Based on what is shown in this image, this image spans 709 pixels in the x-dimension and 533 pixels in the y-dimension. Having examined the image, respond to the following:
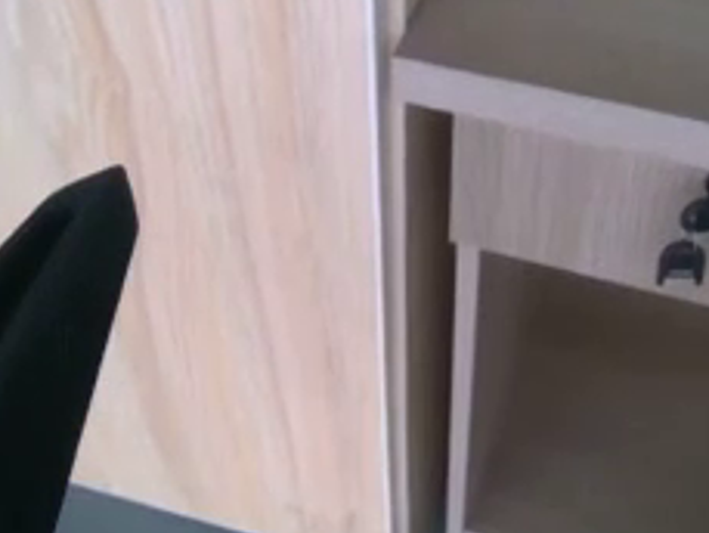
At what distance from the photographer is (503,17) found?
1.744 ft

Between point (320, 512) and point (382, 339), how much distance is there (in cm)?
30.5

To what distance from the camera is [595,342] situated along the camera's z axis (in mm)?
1084

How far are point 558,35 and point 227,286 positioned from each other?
12.25 inches

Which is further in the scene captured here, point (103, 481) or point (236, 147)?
point (103, 481)

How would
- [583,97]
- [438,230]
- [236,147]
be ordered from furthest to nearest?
1. [438,230]
2. [236,147]
3. [583,97]

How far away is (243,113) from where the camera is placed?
22.95 inches

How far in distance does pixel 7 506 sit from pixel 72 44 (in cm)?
52.9

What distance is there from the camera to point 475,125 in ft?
1.777

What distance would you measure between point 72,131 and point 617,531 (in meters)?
0.631

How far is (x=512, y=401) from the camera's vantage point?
1048mm

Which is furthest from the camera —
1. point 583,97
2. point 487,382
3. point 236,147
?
point 487,382

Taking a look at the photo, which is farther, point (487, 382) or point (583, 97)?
point (487, 382)

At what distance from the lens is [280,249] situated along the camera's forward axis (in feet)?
2.189

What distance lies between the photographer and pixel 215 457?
93.6 centimetres

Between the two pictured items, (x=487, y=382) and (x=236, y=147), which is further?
(x=487, y=382)

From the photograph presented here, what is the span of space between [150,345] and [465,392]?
0.253m

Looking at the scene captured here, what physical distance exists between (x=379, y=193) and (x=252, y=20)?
0.128 m

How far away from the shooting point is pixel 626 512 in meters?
0.974

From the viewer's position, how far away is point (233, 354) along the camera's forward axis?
2.594ft

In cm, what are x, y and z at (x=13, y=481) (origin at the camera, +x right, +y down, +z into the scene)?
(-3.2, 2.0, 9.9)

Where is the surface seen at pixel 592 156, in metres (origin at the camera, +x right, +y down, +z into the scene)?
(0.125, -0.056, 0.524)

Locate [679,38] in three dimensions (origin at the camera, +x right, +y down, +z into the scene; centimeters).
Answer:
(16.9, -11.7, 51.6)
